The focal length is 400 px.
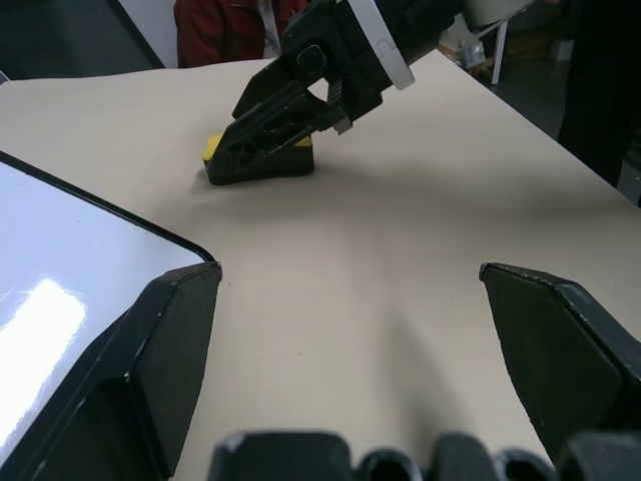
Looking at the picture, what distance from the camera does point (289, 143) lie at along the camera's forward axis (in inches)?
8.46

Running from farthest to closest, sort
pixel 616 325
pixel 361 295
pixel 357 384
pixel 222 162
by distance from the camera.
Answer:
pixel 222 162, pixel 361 295, pixel 357 384, pixel 616 325

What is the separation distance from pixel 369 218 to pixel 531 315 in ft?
0.484

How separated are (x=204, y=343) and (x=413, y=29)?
17.2cm

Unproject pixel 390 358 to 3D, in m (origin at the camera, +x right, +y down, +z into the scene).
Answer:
(0.026, 0.044, 0.149)

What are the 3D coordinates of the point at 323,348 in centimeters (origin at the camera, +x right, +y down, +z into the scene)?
(0.1, 4.2, 15.5)

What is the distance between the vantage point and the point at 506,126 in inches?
12.33

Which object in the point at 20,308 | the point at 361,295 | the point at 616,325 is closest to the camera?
the point at 616,325

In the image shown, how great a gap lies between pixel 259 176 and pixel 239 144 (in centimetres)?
4.5

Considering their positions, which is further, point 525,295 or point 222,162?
point 222,162

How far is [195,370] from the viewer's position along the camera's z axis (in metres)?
0.080

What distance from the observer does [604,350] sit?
6.1cm

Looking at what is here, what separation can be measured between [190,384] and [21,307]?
7.6 cm

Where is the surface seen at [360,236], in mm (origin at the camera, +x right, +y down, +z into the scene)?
(21, -3, 212)

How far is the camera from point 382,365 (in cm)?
14.7

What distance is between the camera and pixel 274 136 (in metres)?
0.212

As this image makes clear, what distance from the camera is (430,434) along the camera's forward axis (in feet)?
0.405

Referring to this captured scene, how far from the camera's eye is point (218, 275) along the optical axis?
103 mm

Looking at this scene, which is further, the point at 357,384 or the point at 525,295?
the point at 357,384

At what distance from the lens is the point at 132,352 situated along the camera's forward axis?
0.198ft

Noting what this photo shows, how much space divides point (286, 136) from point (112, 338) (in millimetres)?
167

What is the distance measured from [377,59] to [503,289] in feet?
0.461

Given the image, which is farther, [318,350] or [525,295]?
[318,350]
